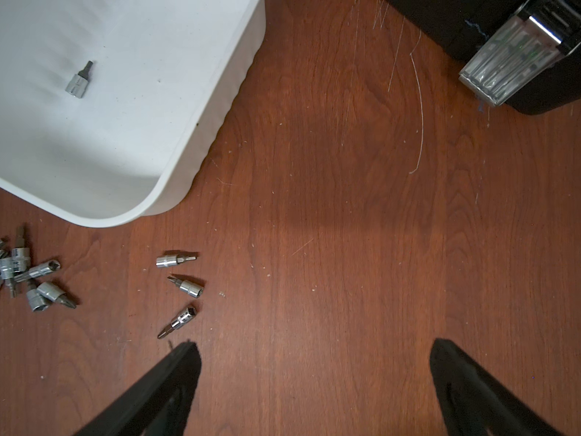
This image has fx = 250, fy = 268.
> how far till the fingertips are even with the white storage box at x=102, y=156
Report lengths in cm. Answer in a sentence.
The white storage box at x=102, y=156 lies ahead of the gripper tips, along the gripper axis, by 16.3 centimeters.
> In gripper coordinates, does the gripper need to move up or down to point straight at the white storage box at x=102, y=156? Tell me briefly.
The gripper should go up.
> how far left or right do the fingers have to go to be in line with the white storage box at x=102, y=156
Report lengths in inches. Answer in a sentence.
Taken left-right from the claw, the white storage box at x=102, y=156 is located 7.9 inches to the left.
